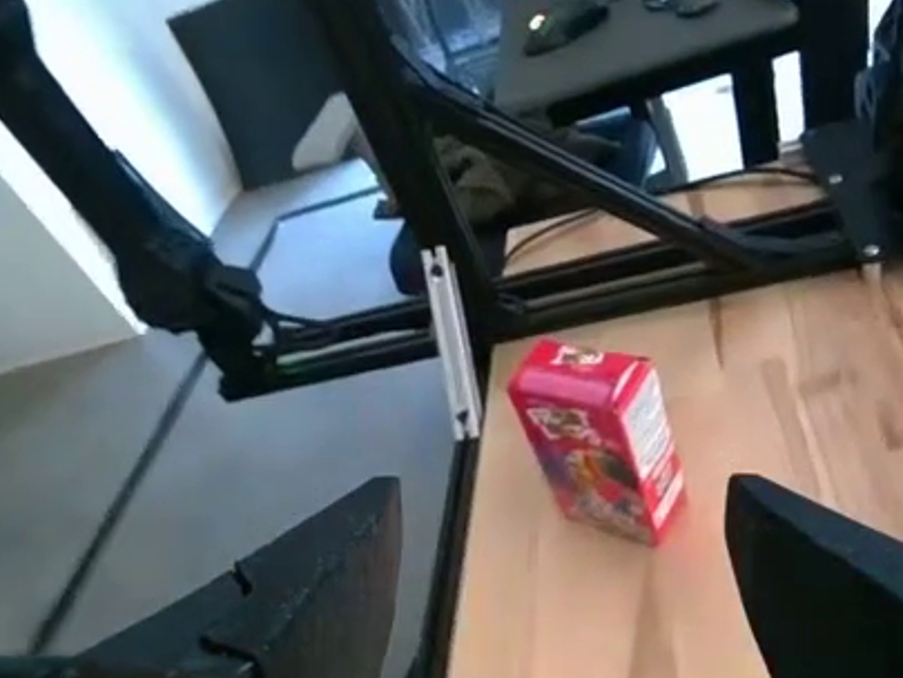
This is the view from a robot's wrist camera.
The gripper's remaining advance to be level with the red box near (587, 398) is 0.256m.
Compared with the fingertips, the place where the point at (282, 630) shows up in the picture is lower.
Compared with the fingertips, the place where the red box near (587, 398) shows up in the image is higher.
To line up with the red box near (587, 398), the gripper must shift right.
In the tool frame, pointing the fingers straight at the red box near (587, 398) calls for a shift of 0.033m to the right and 0.086m down.
